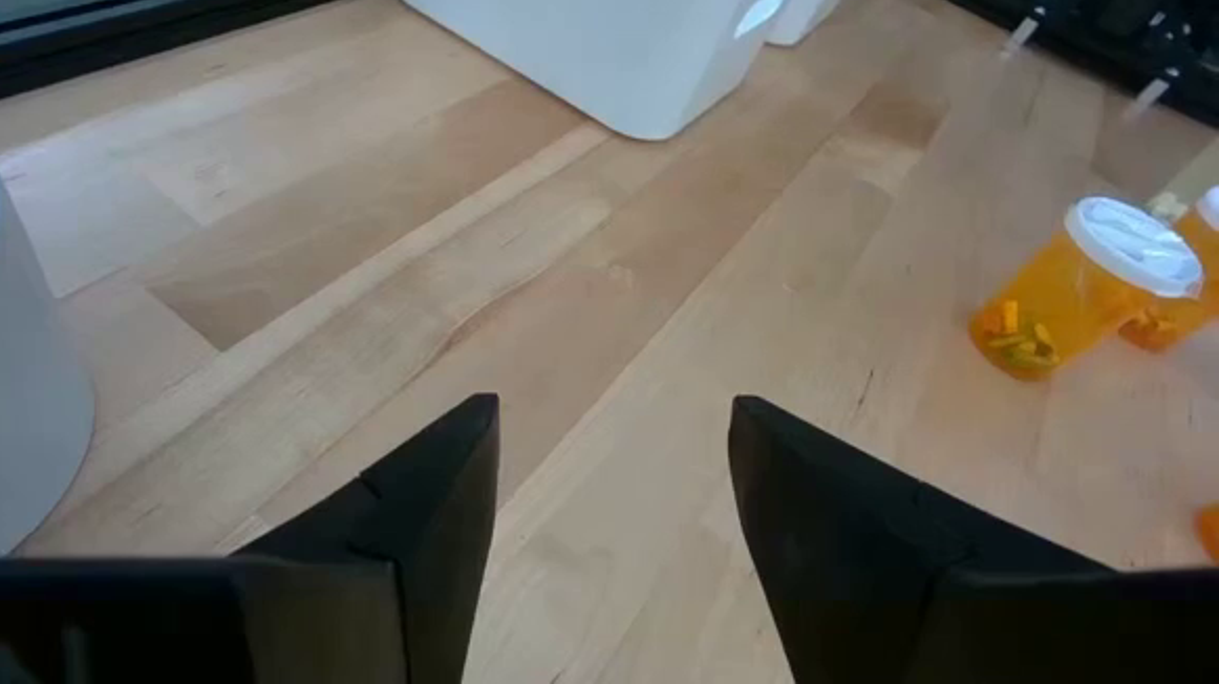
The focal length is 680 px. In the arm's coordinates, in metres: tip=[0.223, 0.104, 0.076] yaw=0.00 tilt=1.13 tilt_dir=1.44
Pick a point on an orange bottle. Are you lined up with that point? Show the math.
Orange bottle: pixel (1115, 263)
Going straight down, the gripper lands at: (506, 617)
Offset right in the image ≈ 0.198 m
Offset up in the image ≈ 0.115 m
Image right, in the arm's axes = (cos(yaw), sin(yaw)) = (cos(0.00), sin(0.00)) = (1.000, 0.000)
Image up, in the arm's axes = (-sin(yaw), cos(yaw)) = (0.000, 1.000)
Move = offset right × image right + offset up × image up = 0.198 × (1.000, 0.000) + 0.115 × (0.000, 1.000) = (0.198, 0.115) m
New position = tip + move = (0.223, 0.104) + (0.198, 0.115) = (0.421, 0.219) m
Distance to move = √(0.198² + 0.115²) = 0.229 m
Lined up (within 0.02 m)? 0.229 ≥ 0.02, so no
